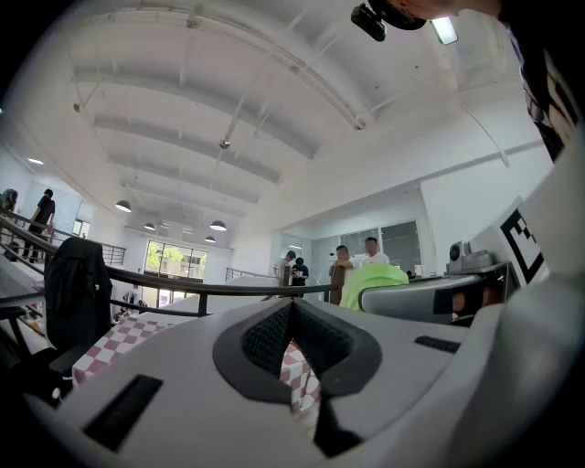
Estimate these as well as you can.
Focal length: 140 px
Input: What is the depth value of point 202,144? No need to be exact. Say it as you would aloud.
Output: Two hundred seventy-eight centimetres.
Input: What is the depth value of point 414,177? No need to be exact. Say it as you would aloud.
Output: One hundred twenty-one centimetres.
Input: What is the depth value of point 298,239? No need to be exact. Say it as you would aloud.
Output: Five hundred ten centimetres.
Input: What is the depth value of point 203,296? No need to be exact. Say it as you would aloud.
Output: Eighty-six centimetres.
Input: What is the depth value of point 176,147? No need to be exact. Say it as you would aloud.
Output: Two hundred sixty-two centimetres.
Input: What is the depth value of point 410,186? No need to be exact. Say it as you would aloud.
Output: One hundred thirty-two centimetres.
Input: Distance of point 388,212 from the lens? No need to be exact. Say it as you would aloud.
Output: Three hundred seventeen centimetres.
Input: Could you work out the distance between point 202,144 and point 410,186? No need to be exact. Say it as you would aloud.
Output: Four hundred thirty-two centimetres.
